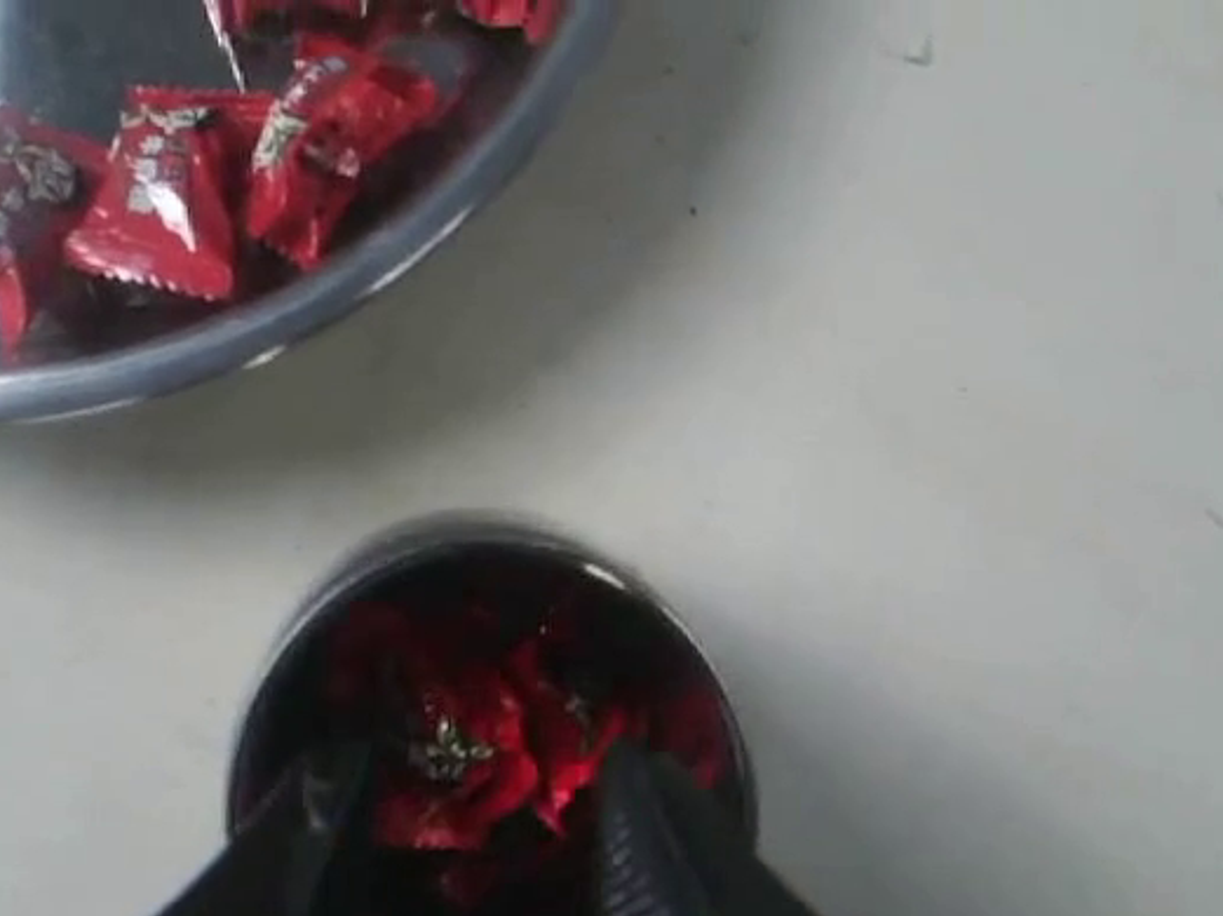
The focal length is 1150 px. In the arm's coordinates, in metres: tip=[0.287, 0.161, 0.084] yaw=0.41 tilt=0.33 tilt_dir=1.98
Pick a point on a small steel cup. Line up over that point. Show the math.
Small steel cup: at (456, 548)
Where the gripper would land: (487, 722)
Offset right in the picture ~ -0.005 m
Offset up in the picture ~ 0.027 m
Picture right, in the arm's axes = (cos(yaw), sin(yaw)) = (cos(0.41), sin(0.41)) = (0.917, 0.399)
Picture up, in the arm's axes = (-sin(yaw), cos(yaw)) = (-0.399, 0.917)
Move = offset right * picture right + offset up * picture up = -0.005 * (0.917, 0.399) + 0.027 * (-0.399, 0.917) = (-0.015, 0.023) m
Target = tip + move = (0.287, 0.161) + (-0.015, 0.023) = (0.272, 0.184) m
Distance to move = sqrt((-0.015)**2 + 0.023**2) = 0.027 m
Lined up already (within 0.02 m)? 0.027 >= 0.02, so no
